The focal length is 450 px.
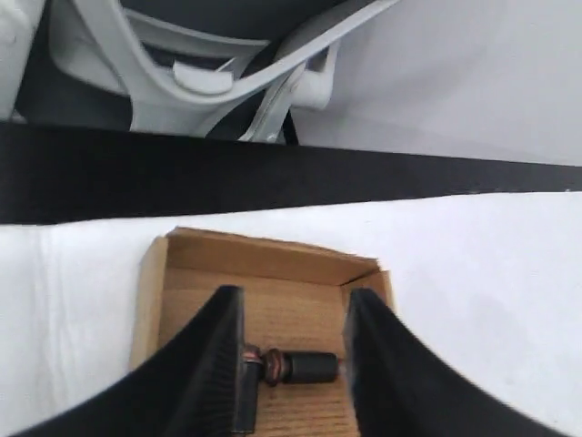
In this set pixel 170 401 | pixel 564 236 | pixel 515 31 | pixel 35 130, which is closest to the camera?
pixel 170 401

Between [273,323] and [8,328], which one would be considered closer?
[8,328]

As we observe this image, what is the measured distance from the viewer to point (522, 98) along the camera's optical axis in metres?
0.766

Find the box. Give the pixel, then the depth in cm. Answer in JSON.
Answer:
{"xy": [274, 259], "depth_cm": 28.8}

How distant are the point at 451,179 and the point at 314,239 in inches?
7.91

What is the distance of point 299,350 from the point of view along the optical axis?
28.8 centimetres

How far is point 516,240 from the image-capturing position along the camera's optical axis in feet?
1.568

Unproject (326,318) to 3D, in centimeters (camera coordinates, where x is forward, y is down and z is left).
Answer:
(31.0, 8.2, -2.4)

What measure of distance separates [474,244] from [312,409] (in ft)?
0.800

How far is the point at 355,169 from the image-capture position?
0.392 meters

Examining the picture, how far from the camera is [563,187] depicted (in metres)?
0.594

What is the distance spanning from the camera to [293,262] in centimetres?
28.8

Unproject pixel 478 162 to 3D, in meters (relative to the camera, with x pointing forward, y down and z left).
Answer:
(0.505, -0.041, -0.209)

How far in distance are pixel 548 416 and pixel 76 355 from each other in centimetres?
38.5

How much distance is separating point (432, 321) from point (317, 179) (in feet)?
0.483

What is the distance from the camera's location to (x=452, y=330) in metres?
0.372

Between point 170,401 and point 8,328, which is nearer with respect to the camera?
point 170,401

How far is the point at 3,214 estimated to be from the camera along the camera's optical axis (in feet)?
0.763
